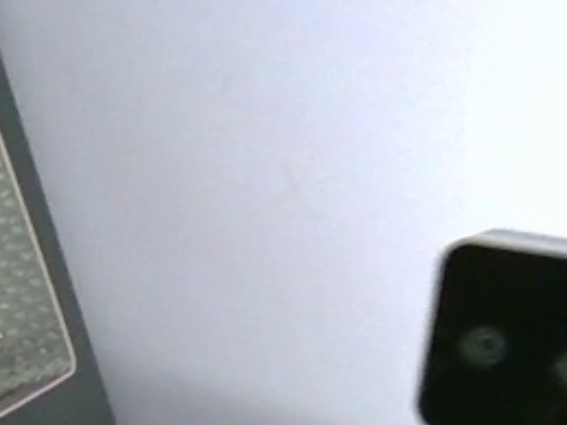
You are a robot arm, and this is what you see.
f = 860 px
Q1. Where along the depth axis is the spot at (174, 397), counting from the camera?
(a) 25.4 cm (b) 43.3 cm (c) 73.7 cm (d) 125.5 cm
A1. c

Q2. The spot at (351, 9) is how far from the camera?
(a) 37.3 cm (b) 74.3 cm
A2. b

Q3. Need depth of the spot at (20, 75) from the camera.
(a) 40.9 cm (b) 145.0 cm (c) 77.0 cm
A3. c

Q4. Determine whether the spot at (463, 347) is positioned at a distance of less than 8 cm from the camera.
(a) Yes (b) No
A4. b

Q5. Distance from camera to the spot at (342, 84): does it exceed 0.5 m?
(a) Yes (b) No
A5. a

